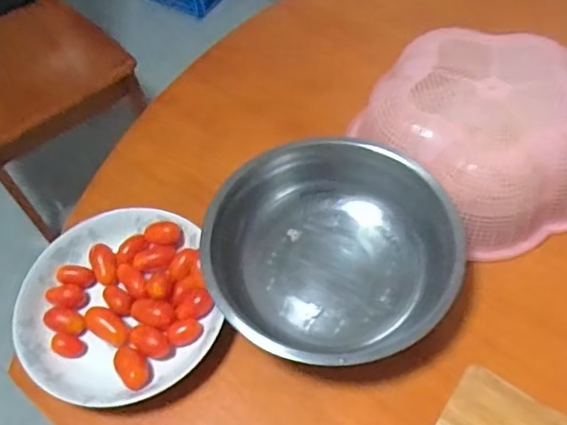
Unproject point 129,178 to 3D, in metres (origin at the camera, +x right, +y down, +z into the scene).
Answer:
(-0.165, -0.037, 0.616)

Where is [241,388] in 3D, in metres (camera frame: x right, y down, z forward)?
(-0.037, 0.153, 0.499)

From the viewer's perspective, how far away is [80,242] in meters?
0.56

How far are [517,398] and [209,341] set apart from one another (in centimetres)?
25.5

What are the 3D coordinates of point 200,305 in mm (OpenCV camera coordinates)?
(-74, 84, 518)

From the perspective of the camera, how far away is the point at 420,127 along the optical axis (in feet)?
1.76

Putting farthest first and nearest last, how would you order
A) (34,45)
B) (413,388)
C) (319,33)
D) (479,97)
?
(34,45) > (319,33) > (479,97) > (413,388)

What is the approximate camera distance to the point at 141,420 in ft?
1.59

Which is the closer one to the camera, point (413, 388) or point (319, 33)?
point (413, 388)

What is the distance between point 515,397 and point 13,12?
3.971 feet

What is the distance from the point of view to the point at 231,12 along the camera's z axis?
183.6 cm

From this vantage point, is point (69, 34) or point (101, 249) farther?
point (69, 34)

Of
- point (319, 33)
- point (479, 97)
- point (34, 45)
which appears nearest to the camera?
point (479, 97)

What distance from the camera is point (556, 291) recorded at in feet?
1.72

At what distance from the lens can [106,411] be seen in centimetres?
47.9

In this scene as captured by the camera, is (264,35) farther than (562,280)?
Yes

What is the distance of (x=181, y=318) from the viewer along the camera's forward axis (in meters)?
0.51

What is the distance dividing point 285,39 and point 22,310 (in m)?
0.45

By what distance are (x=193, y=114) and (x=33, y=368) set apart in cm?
31.8

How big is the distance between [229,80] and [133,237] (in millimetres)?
240

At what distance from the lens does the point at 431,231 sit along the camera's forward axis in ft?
1.71

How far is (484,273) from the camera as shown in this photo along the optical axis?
536mm

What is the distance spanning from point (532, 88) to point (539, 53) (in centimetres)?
4.8
